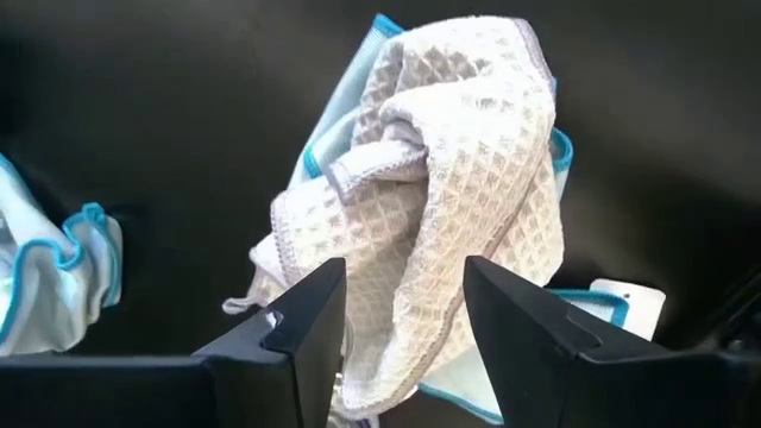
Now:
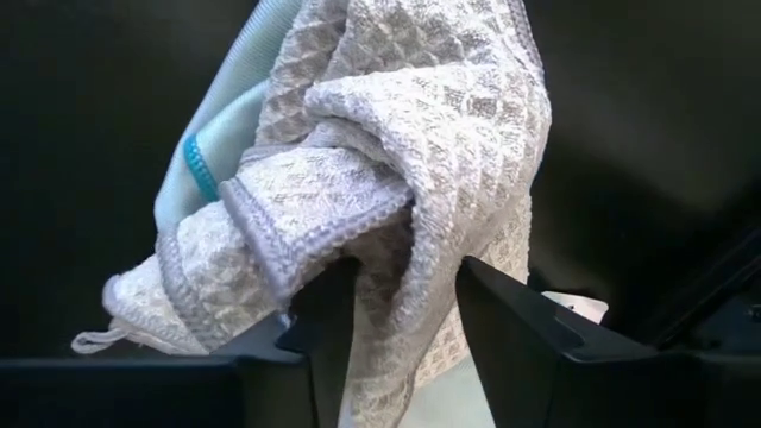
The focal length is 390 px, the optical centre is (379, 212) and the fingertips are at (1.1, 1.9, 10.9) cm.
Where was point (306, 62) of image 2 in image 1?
[381, 90]
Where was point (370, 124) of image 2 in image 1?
[408, 115]
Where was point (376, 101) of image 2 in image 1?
[413, 102]
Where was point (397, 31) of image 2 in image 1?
[435, 62]
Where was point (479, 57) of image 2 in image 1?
[488, 73]
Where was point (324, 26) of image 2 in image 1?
[391, 65]
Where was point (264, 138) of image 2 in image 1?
[356, 144]
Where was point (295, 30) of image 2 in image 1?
[374, 69]
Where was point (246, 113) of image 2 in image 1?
[345, 129]
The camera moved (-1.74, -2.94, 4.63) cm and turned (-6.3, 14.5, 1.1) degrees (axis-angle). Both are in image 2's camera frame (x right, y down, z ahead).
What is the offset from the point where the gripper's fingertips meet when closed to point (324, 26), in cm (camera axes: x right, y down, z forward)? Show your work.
In image 1: (391, 65)
Lens distortion: small, but the parallax is too slight for a reliable depth
Depth by eye ≈ 12.3 cm
Right of the camera = (x - centre x) * depth / focal length = (324 - 379) * 12.3 / 390 = -1.7 cm
Down from the camera = (y - centre y) * depth / focal length = (26 - 212) * 12.3 / 390 = -5.9 cm
From the fingertips = (right, down, depth) - fingertips = (-1.7, -5.9, 12.3) - (1.1, 1.9, 10.9) = (-2.8, -7.8, 1.4) cm
Between the fingers? no
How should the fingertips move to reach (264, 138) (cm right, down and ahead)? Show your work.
In image 1: (356, 144)
Lens distortion: small
With the camera's turn undone = (356, 144) rotated by (6.3, -14.5, -1.1) degrees = (249, 95)
Shift in y = 95 - 138 = -43 px
Pixels from centre = 95 - 212 = -117 px
Depth = (focal length * move down - pixels from centre * move ahead) / shift = (390 * (-2.94) - (-117) * 4.63) / (-43) = (-1146.6 - (-541.71)) / (-43) = -604.89 / (-43) = 14.1 cm
Right of the camera = (x - centre x) * depth / focal length = (264 - 379) * 14.1 / 390 = -4.2 cm
Down from the camera = (y - centre y) * depth / focal length = (138 - 212) * 14.1 / 390 = -2.7 cm
From the fingertips = (right, down, depth) - fingertips = (-4.2, -2.7, 14.1) - (1.1, 1.9, 10.9) = (-5.3, -4.6, 3.2) cm
Between the fingers? no
